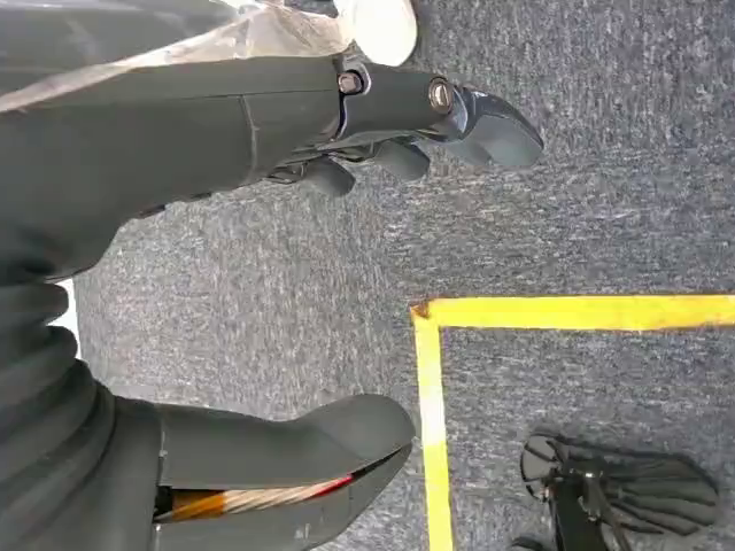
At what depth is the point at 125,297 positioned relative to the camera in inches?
44.98

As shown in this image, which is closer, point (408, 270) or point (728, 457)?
point (728, 457)

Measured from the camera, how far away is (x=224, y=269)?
3.108ft

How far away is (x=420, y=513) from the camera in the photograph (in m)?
0.761

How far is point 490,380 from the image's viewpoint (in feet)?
2.188

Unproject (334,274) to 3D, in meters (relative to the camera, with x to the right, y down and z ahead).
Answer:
(-0.051, -0.001, 0.801)

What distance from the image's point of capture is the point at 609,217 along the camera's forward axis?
1.820 feet

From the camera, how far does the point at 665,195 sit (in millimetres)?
518

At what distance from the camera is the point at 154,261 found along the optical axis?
1.066 metres

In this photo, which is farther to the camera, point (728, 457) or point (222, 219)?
point (222, 219)

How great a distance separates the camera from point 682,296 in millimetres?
521

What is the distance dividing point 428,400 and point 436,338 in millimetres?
97

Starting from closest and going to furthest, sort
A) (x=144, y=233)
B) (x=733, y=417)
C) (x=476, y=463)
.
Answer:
(x=733, y=417), (x=476, y=463), (x=144, y=233)

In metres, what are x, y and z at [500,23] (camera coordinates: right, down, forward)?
(0.166, -0.315, 0.600)

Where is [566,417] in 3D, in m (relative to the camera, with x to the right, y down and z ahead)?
(0.257, 0.183, 0.613)

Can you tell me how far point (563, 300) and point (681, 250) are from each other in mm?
144

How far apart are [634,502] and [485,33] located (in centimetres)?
60.8

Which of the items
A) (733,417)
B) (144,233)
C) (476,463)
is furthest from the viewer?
(144,233)

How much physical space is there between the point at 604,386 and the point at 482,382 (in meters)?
0.161

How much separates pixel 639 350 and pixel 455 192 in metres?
0.306

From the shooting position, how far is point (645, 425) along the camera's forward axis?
55.9cm

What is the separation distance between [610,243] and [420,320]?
28.2cm

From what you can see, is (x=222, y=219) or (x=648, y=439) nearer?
(x=648, y=439)
